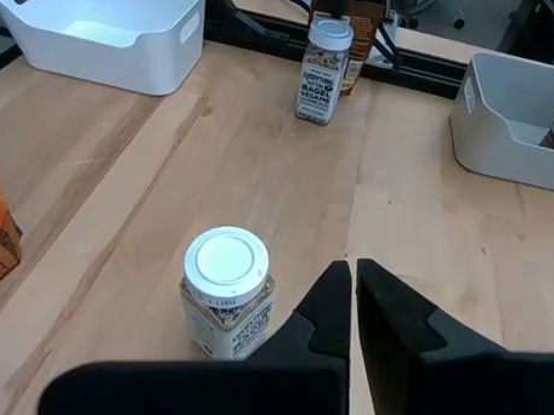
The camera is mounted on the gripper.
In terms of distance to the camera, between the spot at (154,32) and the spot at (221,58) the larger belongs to the spot at (221,58).
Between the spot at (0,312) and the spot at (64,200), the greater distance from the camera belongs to the spot at (64,200).
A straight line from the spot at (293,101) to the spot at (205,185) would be 174 mm long.
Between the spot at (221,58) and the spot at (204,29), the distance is 53 mm.
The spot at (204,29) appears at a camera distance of 548 mm.
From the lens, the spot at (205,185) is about 386 mm away.
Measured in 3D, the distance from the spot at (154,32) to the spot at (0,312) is 284 mm.
